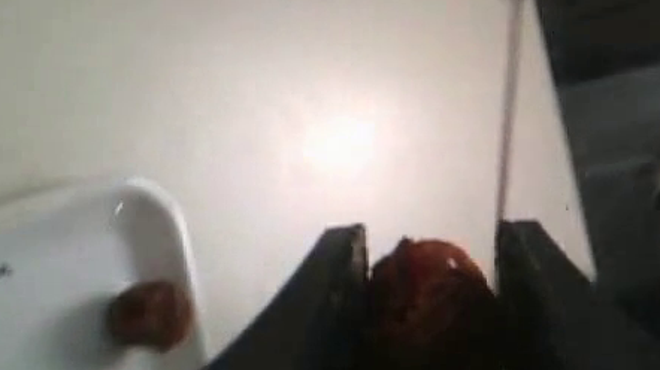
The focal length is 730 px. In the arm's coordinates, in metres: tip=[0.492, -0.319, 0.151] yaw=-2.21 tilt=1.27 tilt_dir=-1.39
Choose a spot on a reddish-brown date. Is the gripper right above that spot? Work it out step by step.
Reddish-brown date: at (433, 340)
Going straight down, the gripper lands: left of the image
Offset right in the image: about -0.011 m (measured parallel to the ground, though from here the point appears right of the landing spot)
Offset up in the image: about -0.011 m
Image right, in the arm's axes = (cos(yaw), sin(yaw)) = (cos(-2.21), sin(-2.21)) = (-0.597, -0.803)
Image up, in the arm's axes = (-sin(yaw), cos(yaw)) = (0.803, -0.597)
Move = offset right * image right + offset up * image up = -0.011 * (-0.597, -0.803) + (-0.011) * (0.803, -0.597) = (-0.002, 0.015) m
Goal = tip + move = (0.492, -0.319) + (-0.002, 0.015) = (0.490, -0.304) m
Distance to move = sqrt((-0.002)^2 + 0.015^2) = 0.015 m
Lined up (within 0.02 m)? 0.015 < 0.02, so yes
